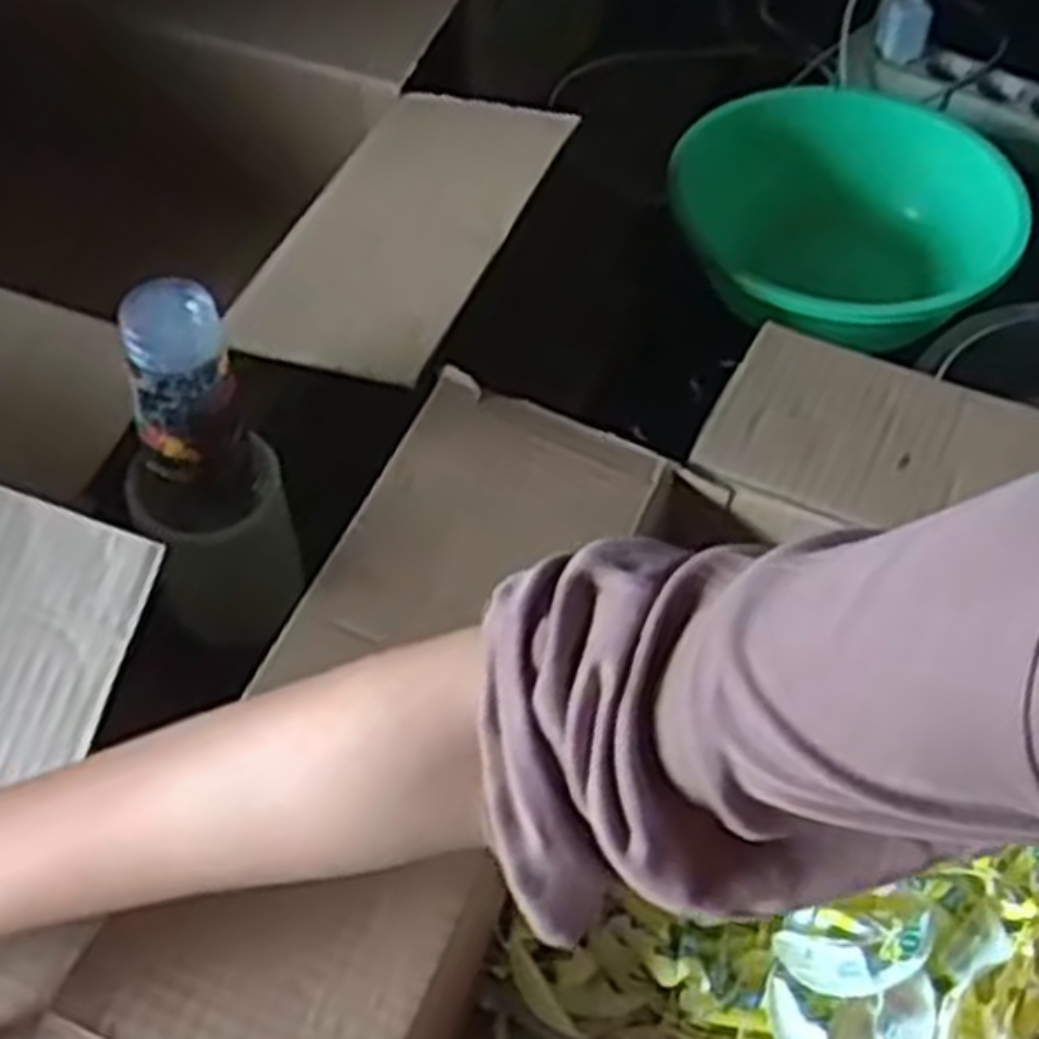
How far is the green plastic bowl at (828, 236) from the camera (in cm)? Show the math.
Edge pixels: (672, 215), (1032, 215)
True size ≈ 24.4 cm
Apparent size = 1032 - 672 = 360 px
Focal length ≈ 1290 px
Depth = focal length * true size / apparent size = 1290 * 24.4 / 360 = 87.4 cm
